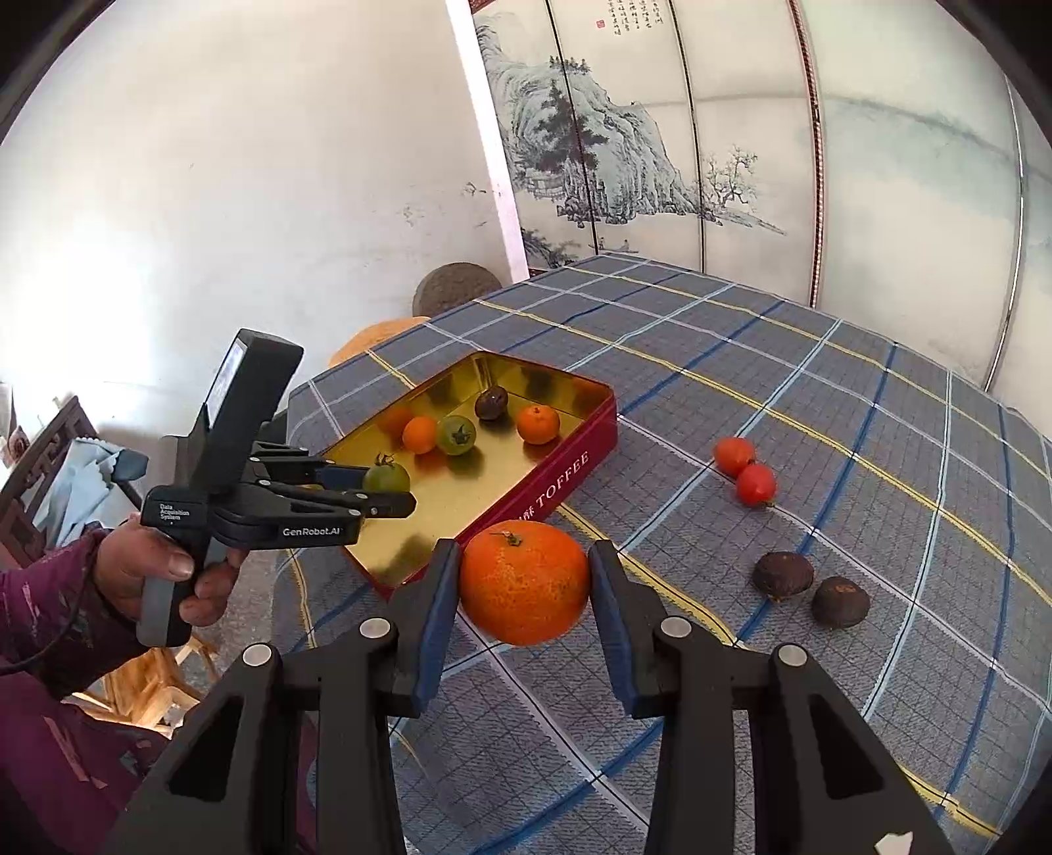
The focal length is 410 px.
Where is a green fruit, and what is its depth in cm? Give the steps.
Position in the image: (454, 429)
Edge pixels: (456, 415), (456, 455)
Span in the image = 455 - 415 = 40 px
Actual span: about 3.6 cm
Depth = focal length * actual span / span in the image = 410 * 3.6 / 40 = 36.9 cm
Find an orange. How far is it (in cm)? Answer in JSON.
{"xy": [524, 571], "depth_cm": 10.3}
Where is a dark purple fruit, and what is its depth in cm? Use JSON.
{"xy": [841, 604], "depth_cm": 16.9}
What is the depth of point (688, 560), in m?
0.248
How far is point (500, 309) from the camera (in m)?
0.656
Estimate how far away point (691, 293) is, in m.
0.595
